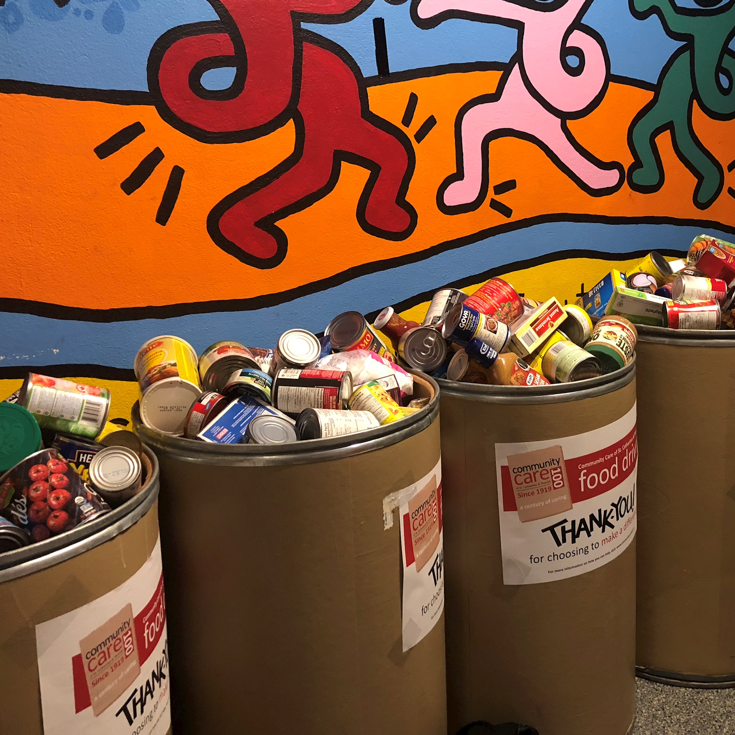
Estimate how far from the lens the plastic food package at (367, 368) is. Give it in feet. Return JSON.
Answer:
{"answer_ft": 5.4}
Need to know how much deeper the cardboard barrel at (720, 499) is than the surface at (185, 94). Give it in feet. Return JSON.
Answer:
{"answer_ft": 1.0}
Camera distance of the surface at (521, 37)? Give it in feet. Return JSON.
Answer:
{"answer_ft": 7.0}
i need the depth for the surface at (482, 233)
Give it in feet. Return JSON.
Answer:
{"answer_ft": 7.1}
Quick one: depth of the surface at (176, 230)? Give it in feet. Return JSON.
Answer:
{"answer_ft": 5.7}
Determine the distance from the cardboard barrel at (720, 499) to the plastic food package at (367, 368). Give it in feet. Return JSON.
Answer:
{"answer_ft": 2.6}
